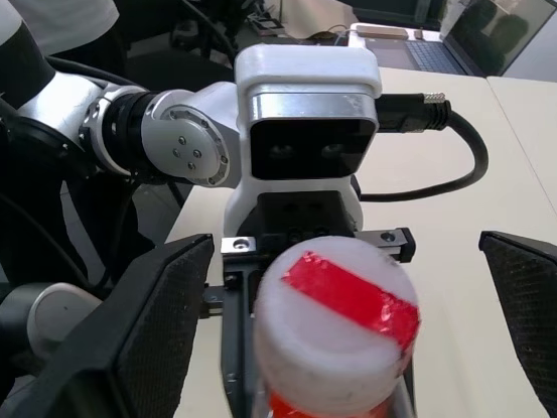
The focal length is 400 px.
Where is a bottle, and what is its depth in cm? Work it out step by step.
Location: (338, 318)
Edge pixels: (254, 342), (413, 344)
Size in the image = sqrt((413 - 254)^2 + (344 - 342)^2) = 159 px
Actual size ≈ 3.7 cm
Depth = focal length * actual size / size in the image = 400 * 3.7 / 159 = 9.3 cm
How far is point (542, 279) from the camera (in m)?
0.079
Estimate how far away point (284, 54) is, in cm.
12.7
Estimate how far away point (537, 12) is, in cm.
85.2
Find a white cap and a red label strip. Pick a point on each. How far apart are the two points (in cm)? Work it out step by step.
White cap: pixel (331, 367), depth ≈ 8.2 cm
Red label strip: pixel (338, 289), depth ≈ 9.1 cm
Gap across the image ≈ 1.5 cm
Depth gap = 9.1 - 8.2 = 0.9 cm
Distance = sqrt(gap across the image^2 + depth gap^2) = sqrt(1.5^2 + 0.9^2) = 1.7 cm
